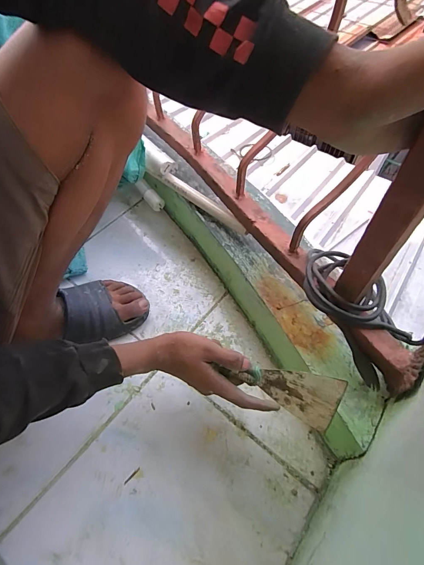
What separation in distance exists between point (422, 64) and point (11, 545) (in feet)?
2.019

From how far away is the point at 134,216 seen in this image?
716 millimetres

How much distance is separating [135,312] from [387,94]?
45.8cm

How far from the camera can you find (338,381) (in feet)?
1.252

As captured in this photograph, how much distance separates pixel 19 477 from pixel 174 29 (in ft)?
1.807

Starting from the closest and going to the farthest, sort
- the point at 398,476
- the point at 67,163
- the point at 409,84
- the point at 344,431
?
the point at 409,84
the point at 398,476
the point at 67,163
the point at 344,431

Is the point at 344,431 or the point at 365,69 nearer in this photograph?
the point at 365,69

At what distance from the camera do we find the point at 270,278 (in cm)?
51.1

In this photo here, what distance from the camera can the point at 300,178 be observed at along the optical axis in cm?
262.8

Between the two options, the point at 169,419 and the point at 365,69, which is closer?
the point at 365,69

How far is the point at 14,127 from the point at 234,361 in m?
0.332

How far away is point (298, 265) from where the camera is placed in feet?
1.474

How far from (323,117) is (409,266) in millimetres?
2163

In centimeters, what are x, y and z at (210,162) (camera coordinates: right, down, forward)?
(-0.3, -21.1, 56.7)

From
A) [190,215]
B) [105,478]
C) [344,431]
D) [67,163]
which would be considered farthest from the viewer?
[190,215]

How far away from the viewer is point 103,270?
2.107 ft

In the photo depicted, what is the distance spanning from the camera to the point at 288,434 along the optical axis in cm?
48.4

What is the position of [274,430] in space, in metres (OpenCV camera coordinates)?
(0.090, 0.214, 0.486)

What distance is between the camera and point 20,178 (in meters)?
0.304

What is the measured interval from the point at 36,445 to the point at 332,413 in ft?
1.338

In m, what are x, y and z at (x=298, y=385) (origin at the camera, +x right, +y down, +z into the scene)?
(0.105, 0.125, 0.409)

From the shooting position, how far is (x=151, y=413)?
0.498 metres
